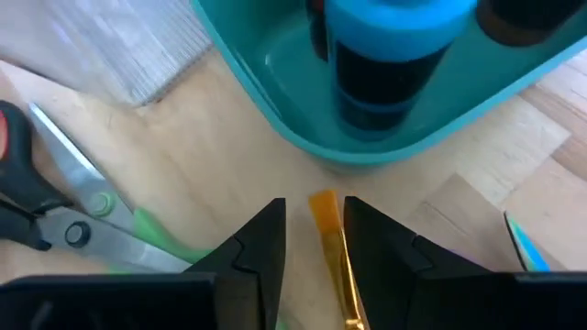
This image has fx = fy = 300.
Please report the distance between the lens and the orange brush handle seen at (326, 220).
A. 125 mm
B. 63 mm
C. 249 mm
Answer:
A
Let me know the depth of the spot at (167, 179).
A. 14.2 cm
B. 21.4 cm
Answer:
A
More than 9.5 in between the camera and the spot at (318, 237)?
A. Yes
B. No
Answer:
B
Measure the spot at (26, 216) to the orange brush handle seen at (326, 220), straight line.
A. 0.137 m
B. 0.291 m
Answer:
A
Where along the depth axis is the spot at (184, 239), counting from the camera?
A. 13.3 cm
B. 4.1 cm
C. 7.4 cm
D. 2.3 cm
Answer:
A
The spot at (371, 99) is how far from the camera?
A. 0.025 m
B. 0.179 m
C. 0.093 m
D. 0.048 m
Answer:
C
